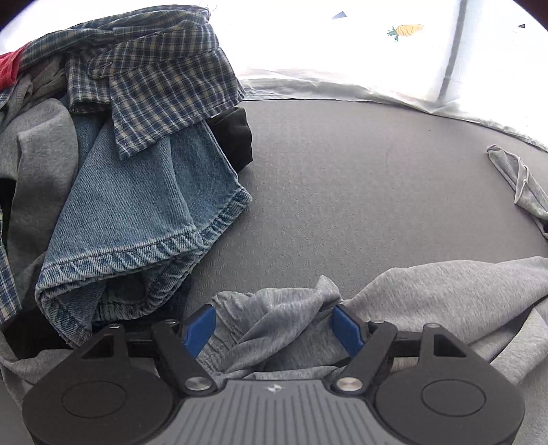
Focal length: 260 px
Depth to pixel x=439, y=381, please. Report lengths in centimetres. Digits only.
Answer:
5.3
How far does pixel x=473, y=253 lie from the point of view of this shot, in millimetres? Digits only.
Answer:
204
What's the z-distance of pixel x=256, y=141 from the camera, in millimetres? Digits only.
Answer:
306
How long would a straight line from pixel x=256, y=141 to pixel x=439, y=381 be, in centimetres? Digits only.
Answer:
31.5
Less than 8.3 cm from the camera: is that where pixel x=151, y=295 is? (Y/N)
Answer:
N
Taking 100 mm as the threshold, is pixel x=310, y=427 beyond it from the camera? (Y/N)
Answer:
N
